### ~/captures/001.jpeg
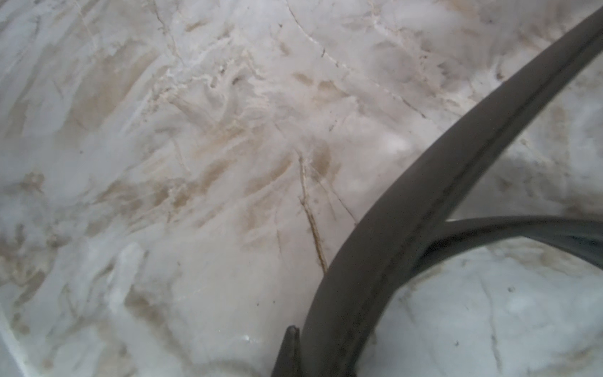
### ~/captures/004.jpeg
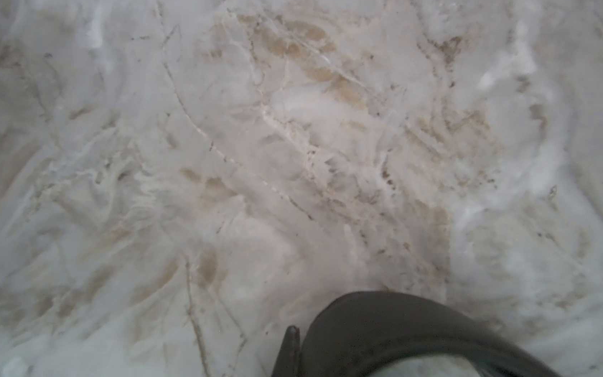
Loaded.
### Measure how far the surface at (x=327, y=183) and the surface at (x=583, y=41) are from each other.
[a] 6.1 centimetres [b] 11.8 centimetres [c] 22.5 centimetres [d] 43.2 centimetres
[b]

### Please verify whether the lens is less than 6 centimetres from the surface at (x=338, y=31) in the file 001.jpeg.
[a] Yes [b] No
[b]

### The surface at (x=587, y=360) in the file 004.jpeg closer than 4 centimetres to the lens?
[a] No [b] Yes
[a]

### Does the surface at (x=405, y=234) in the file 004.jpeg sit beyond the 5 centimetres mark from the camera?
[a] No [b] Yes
[b]

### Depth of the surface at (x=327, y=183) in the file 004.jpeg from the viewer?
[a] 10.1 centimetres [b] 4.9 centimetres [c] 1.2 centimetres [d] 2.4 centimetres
[a]

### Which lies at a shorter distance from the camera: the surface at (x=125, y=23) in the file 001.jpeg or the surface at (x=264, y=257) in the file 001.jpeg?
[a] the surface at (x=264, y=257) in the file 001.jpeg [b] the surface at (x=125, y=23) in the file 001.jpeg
[a]

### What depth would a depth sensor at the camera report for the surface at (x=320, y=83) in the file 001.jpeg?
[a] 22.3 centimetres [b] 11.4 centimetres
[b]

